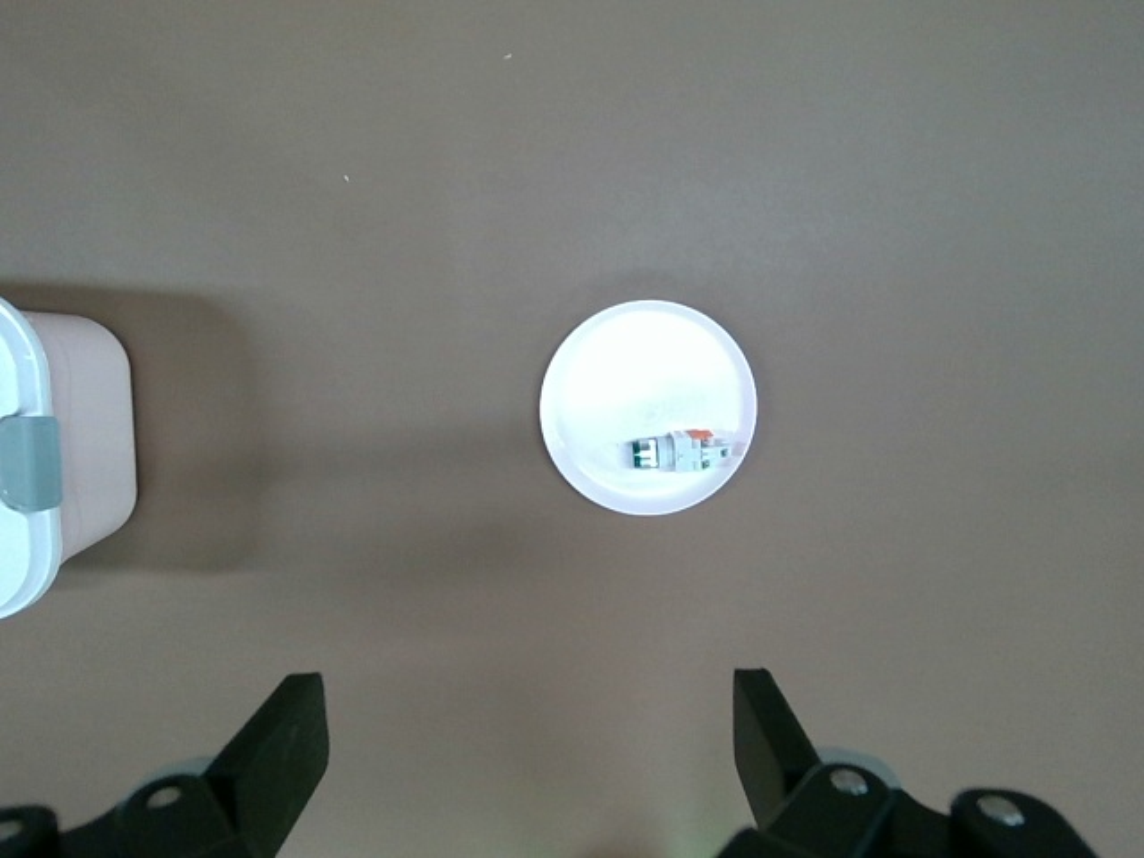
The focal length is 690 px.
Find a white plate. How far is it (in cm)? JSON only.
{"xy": [649, 367], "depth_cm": 59.7}
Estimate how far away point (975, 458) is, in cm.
60.9
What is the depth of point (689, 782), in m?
0.66
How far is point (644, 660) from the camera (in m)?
0.64
